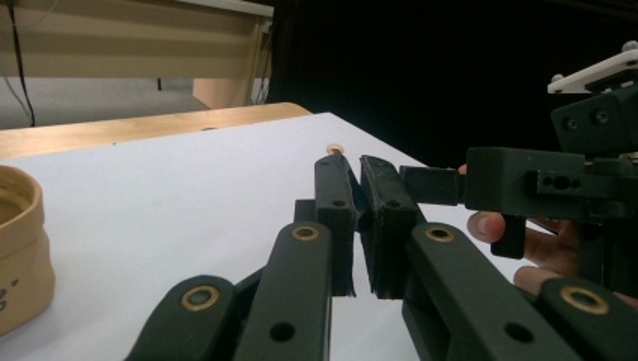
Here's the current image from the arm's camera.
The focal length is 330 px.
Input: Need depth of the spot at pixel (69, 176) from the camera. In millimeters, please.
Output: Approx. 305 mm
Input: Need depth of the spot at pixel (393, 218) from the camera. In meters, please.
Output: Approx. 0.079 m
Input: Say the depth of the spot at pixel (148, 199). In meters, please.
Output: Approx. 0.306 m
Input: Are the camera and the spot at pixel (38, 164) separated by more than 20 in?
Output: No
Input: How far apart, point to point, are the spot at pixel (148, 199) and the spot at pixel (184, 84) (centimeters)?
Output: Approx. 239.9 cm
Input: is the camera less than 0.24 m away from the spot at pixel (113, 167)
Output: No
